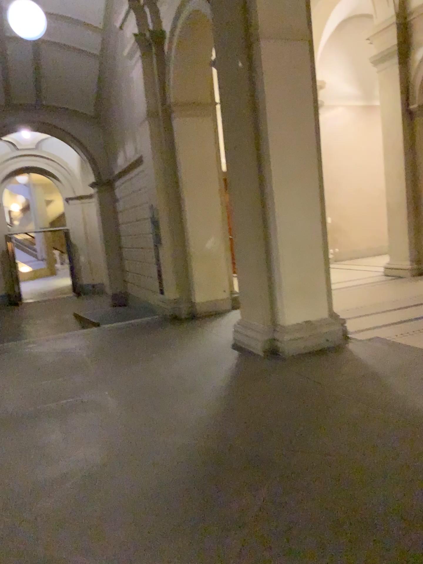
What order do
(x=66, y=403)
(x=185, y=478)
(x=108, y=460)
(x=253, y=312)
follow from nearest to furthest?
(x=185, y=478)
(x=108, y=460)
(x=66, y=403)
(x=253, y=312)

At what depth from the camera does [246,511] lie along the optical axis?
2.25 meters

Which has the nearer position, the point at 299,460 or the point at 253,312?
the point at 299,460

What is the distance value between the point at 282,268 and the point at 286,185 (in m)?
0.84

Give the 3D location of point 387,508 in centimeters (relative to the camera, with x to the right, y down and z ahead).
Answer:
(82, 108, 217)

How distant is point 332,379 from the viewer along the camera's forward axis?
3.92 metres

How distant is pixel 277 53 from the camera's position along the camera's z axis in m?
4.63

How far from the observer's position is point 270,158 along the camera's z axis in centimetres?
466

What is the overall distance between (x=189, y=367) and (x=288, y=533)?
2.65 m

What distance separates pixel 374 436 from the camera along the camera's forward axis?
2.85 metres

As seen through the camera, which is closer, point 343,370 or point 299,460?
point 299,460

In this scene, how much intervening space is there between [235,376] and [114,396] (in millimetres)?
1089

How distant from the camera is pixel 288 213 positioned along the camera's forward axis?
473 centimetres

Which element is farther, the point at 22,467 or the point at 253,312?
the point at 253,312

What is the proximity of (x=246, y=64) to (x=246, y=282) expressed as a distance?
7.23 feet

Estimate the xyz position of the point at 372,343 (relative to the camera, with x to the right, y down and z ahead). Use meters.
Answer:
(1.64, 0.69, 4.73)

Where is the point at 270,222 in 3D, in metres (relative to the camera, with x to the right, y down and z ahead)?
(0.61, -0.54, 4.70)

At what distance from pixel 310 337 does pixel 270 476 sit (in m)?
2.39

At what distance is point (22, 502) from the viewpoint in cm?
254

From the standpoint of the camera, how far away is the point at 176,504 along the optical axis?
237 centimetres

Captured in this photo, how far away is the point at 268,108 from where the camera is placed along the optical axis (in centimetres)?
464

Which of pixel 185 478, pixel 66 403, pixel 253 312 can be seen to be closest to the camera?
pixel 185 478

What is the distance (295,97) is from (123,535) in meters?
4.11
